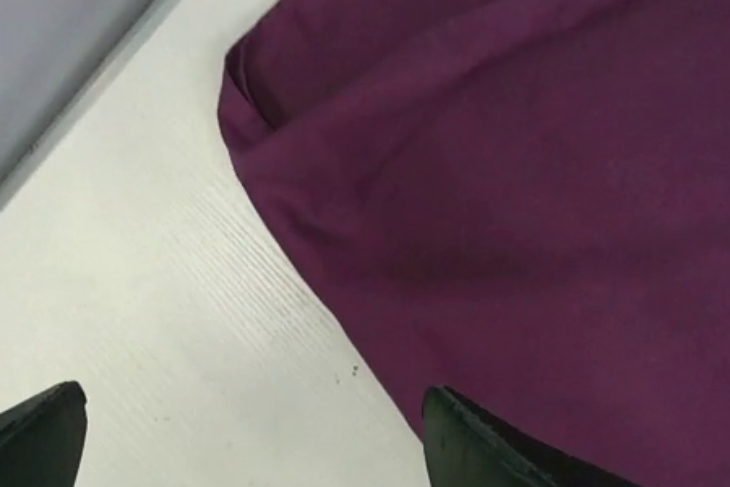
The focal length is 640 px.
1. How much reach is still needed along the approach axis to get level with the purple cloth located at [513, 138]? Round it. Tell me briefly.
16 centimetres.
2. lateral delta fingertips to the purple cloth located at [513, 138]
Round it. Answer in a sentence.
I'd say 11 centimetres to the right.
